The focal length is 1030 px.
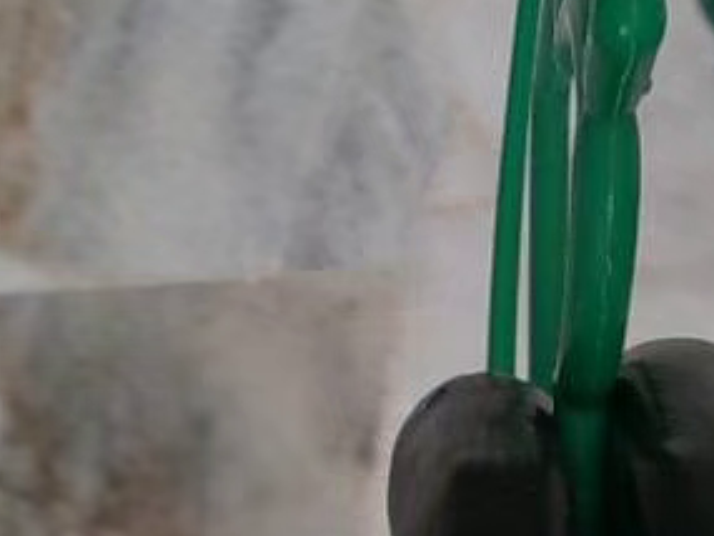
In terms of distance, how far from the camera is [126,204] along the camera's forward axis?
0.838 m

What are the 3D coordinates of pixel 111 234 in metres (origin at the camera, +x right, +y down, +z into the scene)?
(-0.190, -0.024, 0.848)

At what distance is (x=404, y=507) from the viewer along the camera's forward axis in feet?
0.258

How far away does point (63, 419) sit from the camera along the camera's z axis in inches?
34.96

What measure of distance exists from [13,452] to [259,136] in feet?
1.197

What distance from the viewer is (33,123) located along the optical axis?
34.41 inches

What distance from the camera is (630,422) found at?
0.075 m

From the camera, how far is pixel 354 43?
732mm

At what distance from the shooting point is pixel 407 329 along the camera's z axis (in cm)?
73.7

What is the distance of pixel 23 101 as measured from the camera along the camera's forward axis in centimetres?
87.6

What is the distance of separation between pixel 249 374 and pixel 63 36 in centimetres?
30.2

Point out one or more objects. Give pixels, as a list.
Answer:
- green wire hanger (597,58)

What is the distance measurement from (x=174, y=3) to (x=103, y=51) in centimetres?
7.5

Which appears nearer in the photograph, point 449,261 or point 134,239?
point 449,261

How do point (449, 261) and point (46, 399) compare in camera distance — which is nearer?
point (449, 261)

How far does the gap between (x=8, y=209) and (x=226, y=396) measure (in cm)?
24.7

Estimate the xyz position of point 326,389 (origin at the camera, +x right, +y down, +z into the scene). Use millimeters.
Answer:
(-21, 92, 772)
